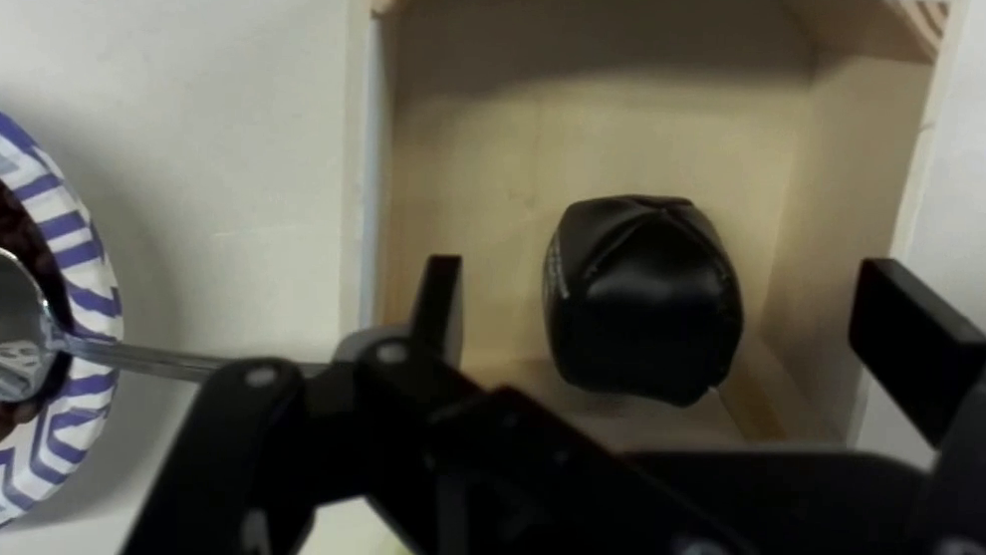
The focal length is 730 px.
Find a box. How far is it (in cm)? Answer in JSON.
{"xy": [576, 73], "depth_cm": 21.7}
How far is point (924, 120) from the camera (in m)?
0.17
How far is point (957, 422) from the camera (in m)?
0.09
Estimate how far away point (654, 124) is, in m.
0.22
